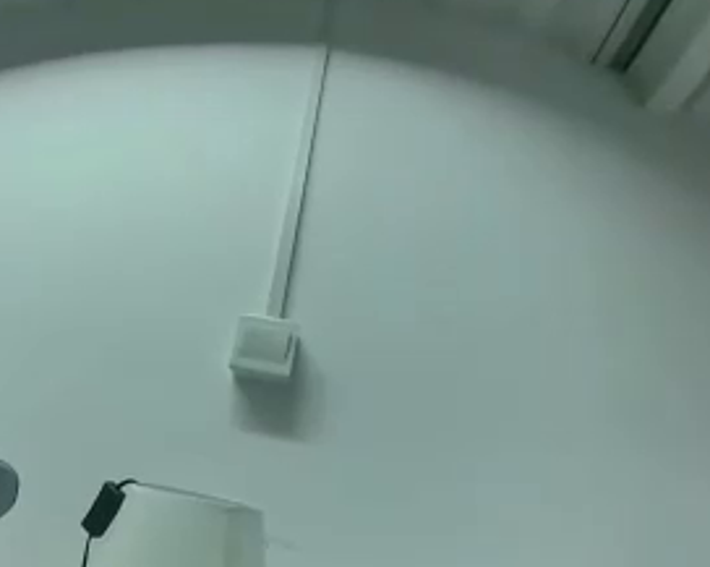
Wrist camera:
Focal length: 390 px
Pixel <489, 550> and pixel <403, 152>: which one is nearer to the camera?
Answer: pixel <489, 550>
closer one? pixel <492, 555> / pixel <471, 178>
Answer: pixel <492, 555>
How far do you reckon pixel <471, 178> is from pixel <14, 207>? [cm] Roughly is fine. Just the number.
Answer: 88
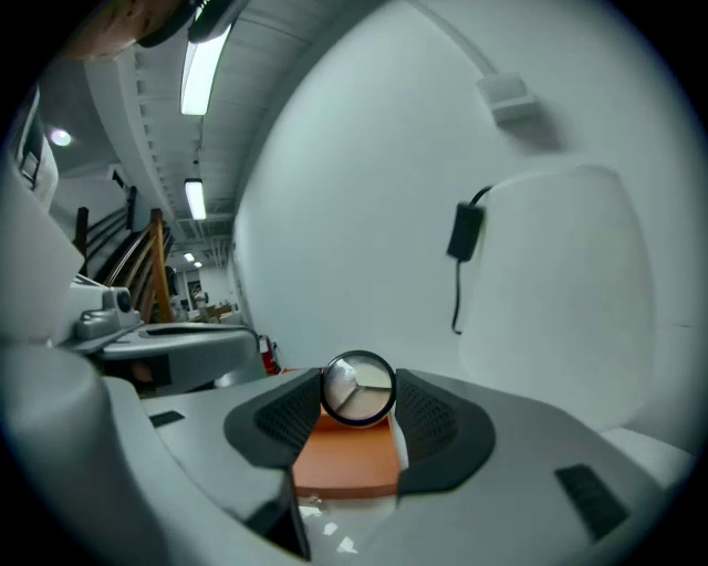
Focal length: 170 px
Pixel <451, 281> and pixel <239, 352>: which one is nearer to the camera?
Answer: pixel <239, 352>
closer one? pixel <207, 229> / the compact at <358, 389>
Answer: compact at <358, 389>
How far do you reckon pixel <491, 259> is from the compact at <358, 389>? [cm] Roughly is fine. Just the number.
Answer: 15
